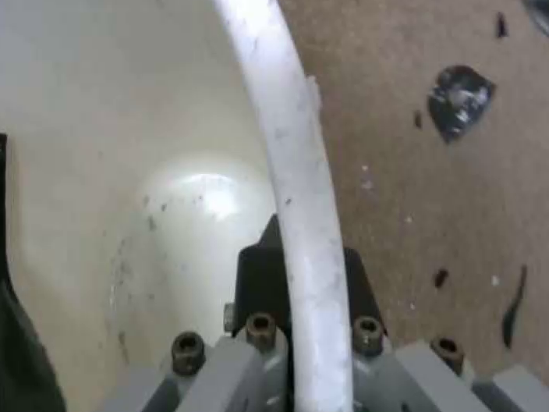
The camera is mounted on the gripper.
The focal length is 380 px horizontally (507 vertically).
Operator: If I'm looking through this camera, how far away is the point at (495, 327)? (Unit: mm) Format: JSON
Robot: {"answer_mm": 351}
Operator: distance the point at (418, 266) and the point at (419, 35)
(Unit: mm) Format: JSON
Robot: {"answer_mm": 182}
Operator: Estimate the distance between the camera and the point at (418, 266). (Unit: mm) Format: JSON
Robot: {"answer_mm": 372}
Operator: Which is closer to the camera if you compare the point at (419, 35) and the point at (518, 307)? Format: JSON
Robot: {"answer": "point at (518, 307)"}
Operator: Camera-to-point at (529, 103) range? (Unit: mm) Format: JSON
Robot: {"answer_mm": 369}
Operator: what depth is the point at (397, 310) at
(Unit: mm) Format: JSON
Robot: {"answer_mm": 373}
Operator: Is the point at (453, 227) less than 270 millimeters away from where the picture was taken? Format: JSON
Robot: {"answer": false}
